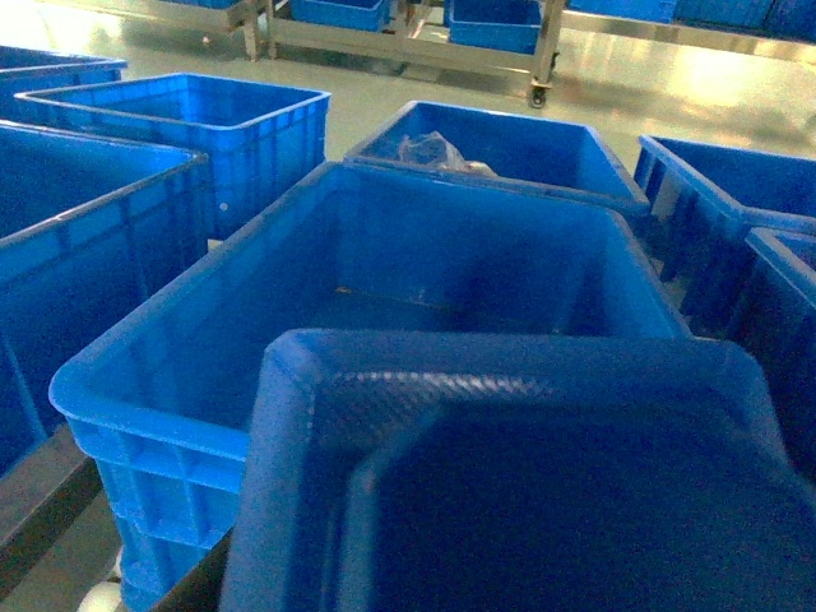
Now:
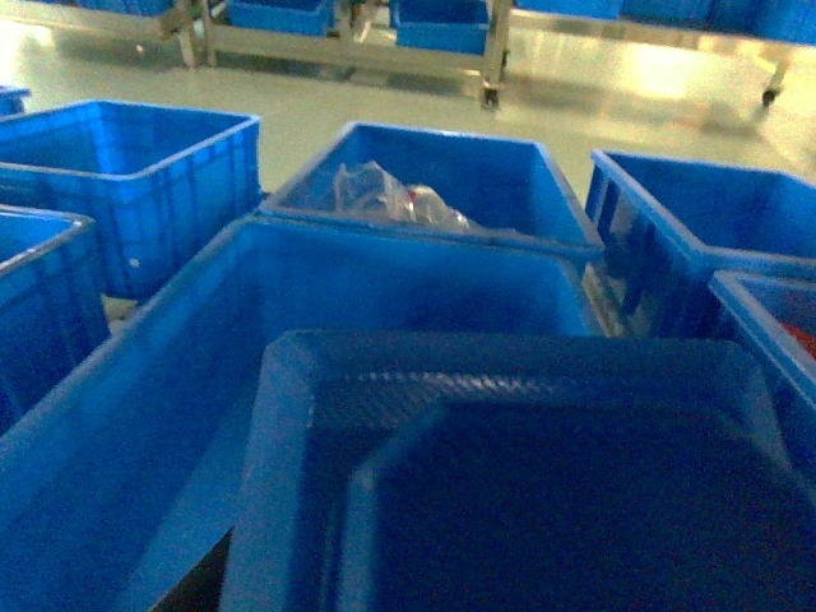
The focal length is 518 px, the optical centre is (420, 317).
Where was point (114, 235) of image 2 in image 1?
[209, 179]
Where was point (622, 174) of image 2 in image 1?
[668, 153]
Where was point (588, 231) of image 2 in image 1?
[636, 192]
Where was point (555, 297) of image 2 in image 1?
[603, 241]
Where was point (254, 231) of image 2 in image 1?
[337, 174]
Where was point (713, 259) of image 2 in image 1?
[751, 217]
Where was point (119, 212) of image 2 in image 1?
[216, 159]
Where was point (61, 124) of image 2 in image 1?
[156, 91]
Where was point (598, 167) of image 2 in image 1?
[645, 149]
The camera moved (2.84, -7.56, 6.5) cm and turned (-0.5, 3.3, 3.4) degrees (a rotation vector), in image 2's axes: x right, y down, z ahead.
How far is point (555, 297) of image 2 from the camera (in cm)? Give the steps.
In image 1: (603, 241)
Lens distortion: small
Corrected for the turn = (603, 241) rotated by (0.5, -3.3, -3.4) degrees = (565, 228)
Shift in y = 228 - 297 = -69 px
Pixels from centre = 228 - 317 = -89 px
Depth = (focal length * move down - pixels from centre * move ahead) / shift = (518 * (-7.56) - (-89) * 6.5) / (-69) = (-3916.08 - (-578.5)) / (-69) = -3337.58 / (-69) = 48.4 cm
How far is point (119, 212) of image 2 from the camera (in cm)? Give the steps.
In image 1: (216, 159)
Lens distortion: small
Corrected for the turn = (216, 159) rotated by (0.5, -3.3, -3.4) degrees = (171, 164)
Shift in x = 171 - 119 = 52 px
Pixels from centre = 171 - 420 = -249 px
Depth = (focal length * move right - pixels from centre * move ahead) / shift = (518 * 2.84 - (-249) * 6.5) / 52 = (1471.12 - (-1618.5)) / 52 = 3089.62 / 52 = 59.4 cm
